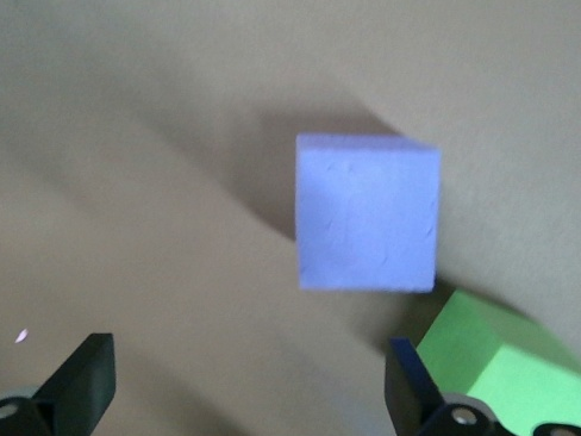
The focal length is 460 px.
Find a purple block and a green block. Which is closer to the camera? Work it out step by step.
Purple block: at (367, 187), depth ≈ 18.9 cm
Green block: at (481, 350), depth ≈ 21.6 cm
Compare the depths: 18.9 < 21.6
Closer: purple block
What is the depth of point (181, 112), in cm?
24.3
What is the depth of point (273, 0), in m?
0.230
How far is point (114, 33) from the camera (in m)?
0.235
